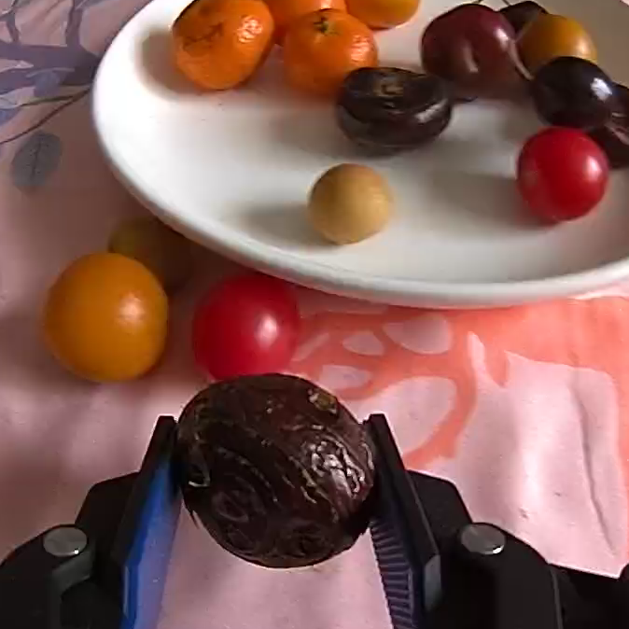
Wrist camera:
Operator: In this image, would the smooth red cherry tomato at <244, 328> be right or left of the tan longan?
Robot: Left
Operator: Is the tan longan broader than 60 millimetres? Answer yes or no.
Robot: No
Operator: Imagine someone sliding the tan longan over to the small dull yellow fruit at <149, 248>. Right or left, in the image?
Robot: Left
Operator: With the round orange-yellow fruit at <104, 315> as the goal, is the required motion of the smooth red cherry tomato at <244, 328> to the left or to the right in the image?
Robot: Left
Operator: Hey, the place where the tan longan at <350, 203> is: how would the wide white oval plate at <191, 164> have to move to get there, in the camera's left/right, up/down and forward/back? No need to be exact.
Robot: Right: 52 millimetres; down: 20 millimetres; back: 41 millimetres
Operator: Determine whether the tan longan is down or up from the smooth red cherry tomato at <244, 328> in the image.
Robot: Up
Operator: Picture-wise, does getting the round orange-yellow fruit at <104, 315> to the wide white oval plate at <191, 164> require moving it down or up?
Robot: Up
